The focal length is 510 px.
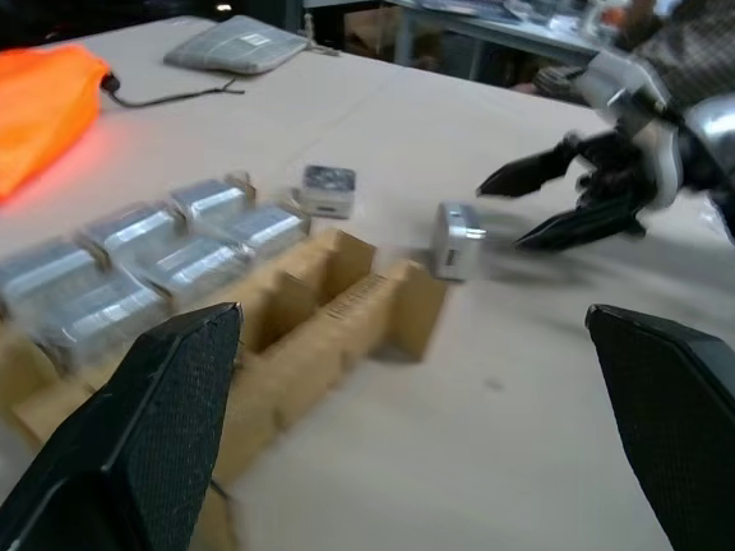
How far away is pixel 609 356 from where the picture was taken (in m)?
0.095

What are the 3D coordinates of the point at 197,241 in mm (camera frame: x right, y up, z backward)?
(-83, 16, -246)

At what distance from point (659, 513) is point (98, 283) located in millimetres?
208

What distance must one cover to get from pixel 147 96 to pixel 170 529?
1.791 ft

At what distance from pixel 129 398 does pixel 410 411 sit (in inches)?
7.45

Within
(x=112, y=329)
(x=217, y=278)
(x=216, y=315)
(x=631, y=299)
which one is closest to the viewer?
(x=216, y=315)

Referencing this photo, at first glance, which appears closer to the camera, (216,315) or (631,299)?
(216,315)

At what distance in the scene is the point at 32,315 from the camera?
7.79 inches

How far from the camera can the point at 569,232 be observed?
33.8 cm

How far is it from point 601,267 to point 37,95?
1.435ft

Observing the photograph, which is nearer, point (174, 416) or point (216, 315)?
point (174, 416)

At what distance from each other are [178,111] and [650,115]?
1.359ft

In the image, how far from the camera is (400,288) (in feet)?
0.851

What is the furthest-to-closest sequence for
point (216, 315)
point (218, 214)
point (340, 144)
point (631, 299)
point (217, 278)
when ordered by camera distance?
point (340, 144)
point (631, 299)
point (218, 214)
point (217, 278)
point (216, 315)

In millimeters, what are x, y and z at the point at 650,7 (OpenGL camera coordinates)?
(615, 586, -1093)

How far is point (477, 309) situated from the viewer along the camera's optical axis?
309mm

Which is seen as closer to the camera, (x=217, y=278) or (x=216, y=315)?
(x=216, y=315)

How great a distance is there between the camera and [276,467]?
206 millimetres

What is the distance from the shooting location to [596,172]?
0.364 m

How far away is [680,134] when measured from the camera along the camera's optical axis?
311 mm

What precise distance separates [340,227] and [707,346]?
0.306 m

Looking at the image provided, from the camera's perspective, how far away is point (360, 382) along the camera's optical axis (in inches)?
9.87

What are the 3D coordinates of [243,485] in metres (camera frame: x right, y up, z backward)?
(-0.049, -0.083, -0.197)
